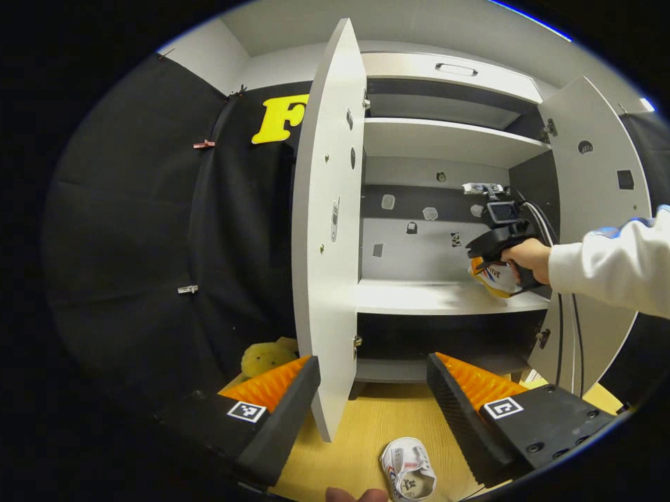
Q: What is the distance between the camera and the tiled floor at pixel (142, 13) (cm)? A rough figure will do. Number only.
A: no tiled floor in this image
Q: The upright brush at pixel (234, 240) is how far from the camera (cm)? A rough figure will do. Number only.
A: not in view
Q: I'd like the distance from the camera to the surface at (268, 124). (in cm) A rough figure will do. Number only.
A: 84
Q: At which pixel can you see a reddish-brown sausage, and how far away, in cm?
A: not in this picture
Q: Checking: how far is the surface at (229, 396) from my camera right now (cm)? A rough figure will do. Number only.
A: 9
